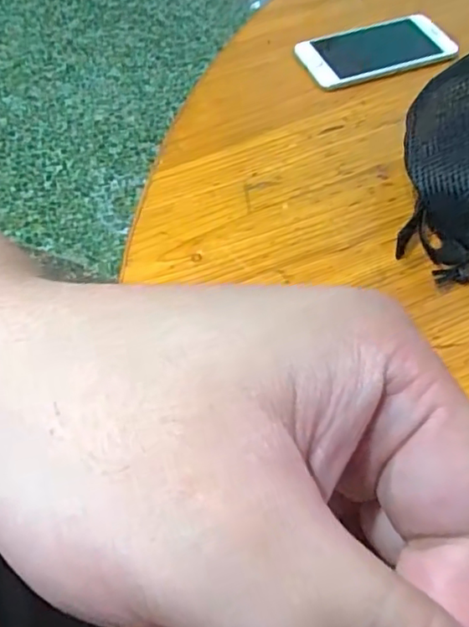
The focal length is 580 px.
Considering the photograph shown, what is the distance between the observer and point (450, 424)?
0.354 ft

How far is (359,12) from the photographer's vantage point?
560 mm

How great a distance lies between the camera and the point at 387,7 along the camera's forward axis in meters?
0.564

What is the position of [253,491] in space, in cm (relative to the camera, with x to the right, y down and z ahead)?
(0.3, 2.7, 8.9)

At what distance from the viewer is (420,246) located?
1.330 ft

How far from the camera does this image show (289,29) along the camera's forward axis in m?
0.538

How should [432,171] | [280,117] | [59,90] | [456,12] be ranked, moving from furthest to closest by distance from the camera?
[59,90] > [456,12] > [280,117] > [432,171]

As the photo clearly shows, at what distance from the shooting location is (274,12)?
0.550m

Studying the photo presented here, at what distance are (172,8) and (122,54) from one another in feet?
0.755

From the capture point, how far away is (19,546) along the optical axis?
10.0 cm

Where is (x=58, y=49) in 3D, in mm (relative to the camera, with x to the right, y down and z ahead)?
(-529, -792, 1728)

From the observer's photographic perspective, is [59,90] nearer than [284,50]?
No

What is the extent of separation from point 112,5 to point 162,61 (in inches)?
10.39

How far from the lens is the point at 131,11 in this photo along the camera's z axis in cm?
178.7

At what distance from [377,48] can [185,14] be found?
1.486 m

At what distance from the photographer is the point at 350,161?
17.72 inches

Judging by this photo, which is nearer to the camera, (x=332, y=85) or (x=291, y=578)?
(x=291, y=578)

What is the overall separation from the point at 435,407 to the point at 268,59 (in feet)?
1.551

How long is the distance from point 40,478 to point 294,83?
465 millimetres

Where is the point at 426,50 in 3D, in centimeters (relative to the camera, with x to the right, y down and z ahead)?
(16.5, -22.5, 50.8)

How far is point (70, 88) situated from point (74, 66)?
0.283 ft

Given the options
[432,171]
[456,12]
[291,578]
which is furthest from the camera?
[456,12]

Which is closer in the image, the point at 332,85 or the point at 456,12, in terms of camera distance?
the point at 332,85
